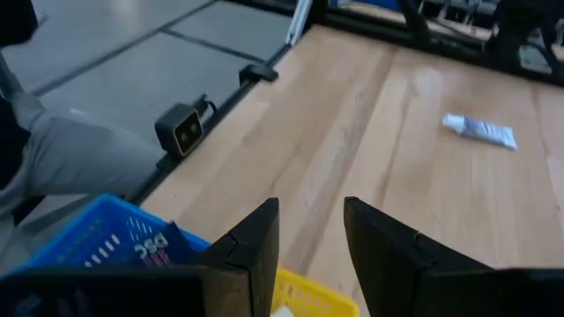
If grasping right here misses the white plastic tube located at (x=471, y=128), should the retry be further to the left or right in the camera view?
Right
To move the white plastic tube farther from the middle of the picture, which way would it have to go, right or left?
Right
